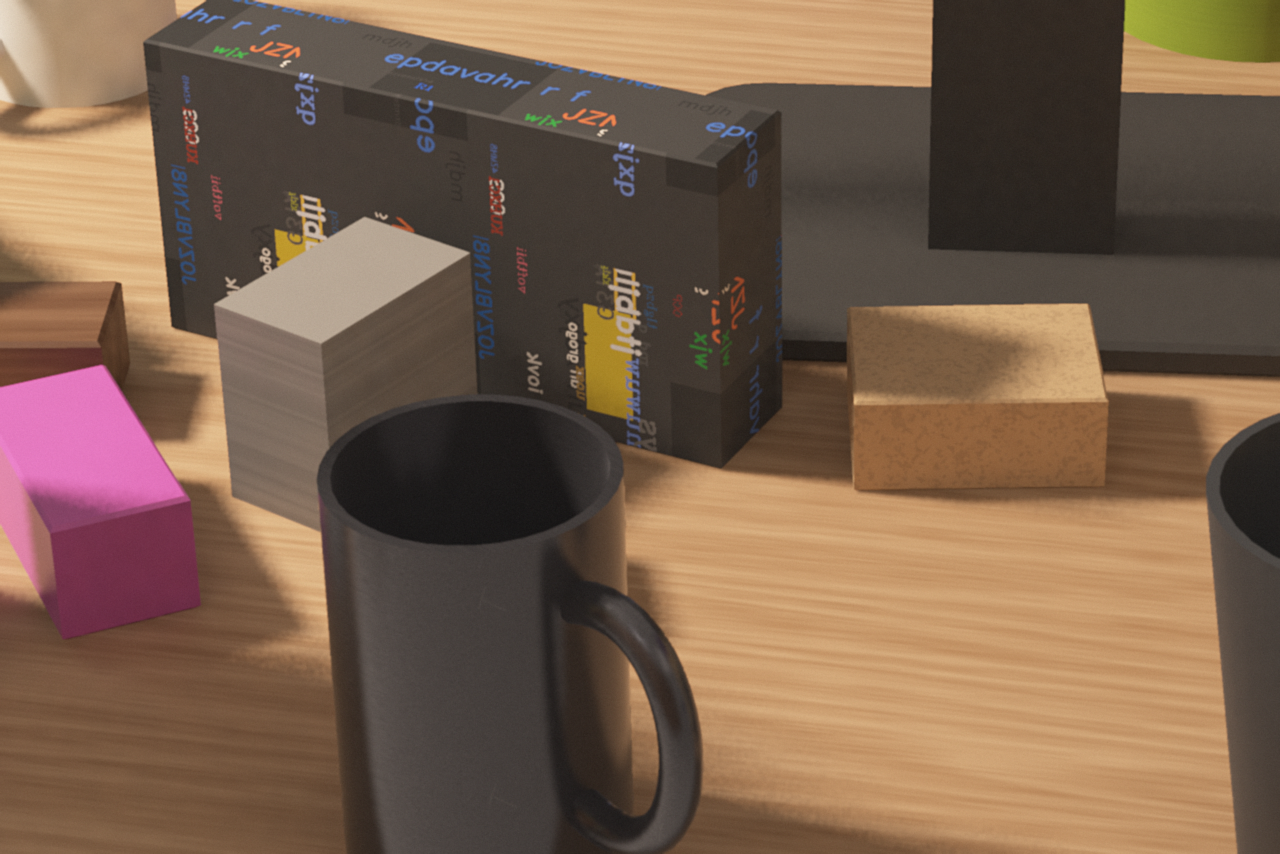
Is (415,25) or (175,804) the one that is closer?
(175,804)

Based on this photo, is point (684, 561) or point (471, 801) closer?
point (471, 801)

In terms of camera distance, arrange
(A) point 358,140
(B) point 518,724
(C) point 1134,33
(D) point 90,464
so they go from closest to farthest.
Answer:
1. (B) point 518,724
2. (D) point 90,464
3. (A) point 358,140
4. (C) point 1134,33

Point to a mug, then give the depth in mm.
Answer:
(493, 638), 806 mm

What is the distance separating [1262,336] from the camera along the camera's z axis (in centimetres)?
105.2

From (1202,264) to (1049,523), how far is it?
0.139 m

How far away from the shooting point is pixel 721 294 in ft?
3.242

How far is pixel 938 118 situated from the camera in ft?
3.546

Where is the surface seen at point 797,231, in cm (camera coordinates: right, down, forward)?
(4.7, -5.9, 111.5)

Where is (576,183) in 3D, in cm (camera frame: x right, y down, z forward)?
(-1.7, -6.5, 99.3)

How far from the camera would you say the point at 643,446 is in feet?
3.360

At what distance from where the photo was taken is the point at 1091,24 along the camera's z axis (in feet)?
3.479

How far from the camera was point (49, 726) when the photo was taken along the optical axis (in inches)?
36.09

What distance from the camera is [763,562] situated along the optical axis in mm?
974

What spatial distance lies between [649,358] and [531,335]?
37mm

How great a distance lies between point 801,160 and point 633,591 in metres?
0.236

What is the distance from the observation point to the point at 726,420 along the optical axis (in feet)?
3.313

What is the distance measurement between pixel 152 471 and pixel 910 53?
1.276ft

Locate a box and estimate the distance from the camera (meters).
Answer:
[975,397], 0.990 meters
